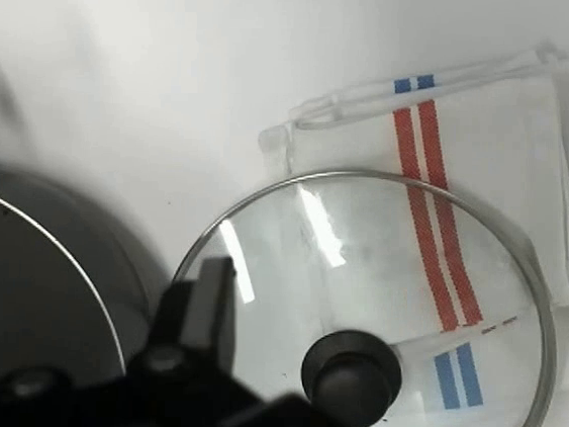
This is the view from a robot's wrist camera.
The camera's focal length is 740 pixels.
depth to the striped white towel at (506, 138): 0.427m.
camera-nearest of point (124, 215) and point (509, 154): Point (509, 154).
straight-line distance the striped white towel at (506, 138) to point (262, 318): 0.197m.
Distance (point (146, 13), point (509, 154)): 0.245m.
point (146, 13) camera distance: 0.478m.
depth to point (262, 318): 0.498m.
